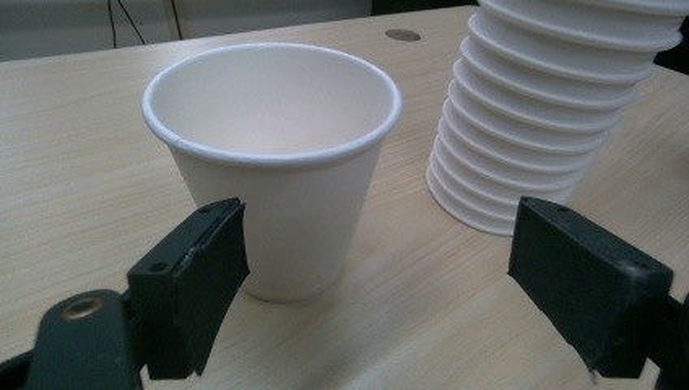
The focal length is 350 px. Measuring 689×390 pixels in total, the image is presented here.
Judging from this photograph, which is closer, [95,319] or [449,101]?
[95,319]

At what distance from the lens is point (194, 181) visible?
9.6 cm

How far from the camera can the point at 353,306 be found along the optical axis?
0.17 meters

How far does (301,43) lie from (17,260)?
34.8cm

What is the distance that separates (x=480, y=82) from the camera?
0.17m

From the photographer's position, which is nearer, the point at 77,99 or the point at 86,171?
the point at 86,171

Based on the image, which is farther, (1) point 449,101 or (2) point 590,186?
(2) point 590,186

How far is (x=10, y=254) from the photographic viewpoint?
17.4 centimetres

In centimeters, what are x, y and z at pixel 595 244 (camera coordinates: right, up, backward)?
(5.1, -1.0, -7.2)

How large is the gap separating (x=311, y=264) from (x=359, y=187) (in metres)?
0.04

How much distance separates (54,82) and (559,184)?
396 millimetres

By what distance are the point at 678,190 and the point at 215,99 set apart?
12.48 inches

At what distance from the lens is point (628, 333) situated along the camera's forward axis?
0.07 meters

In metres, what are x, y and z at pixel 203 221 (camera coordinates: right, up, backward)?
(-0.032, -0.006, -0.081)

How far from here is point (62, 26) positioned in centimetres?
114.7

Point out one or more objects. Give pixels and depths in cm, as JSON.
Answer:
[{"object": "cup", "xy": [270, 163], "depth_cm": 9.7}]

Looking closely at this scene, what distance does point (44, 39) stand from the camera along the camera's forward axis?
3.751 feet

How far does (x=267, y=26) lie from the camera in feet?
4.93
